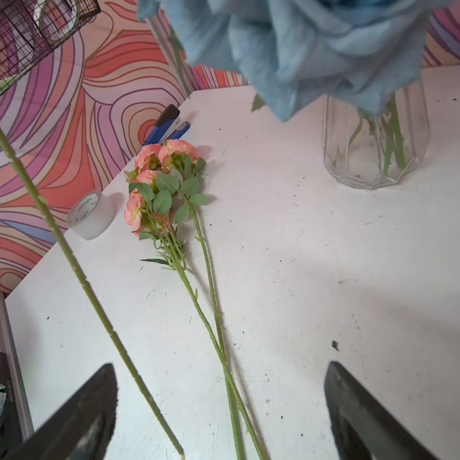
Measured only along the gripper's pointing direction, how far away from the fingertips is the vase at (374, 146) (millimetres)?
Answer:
About 231 mm.
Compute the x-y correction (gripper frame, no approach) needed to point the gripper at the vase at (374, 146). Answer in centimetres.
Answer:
16.5 cm to the right; 3.8 cm up.
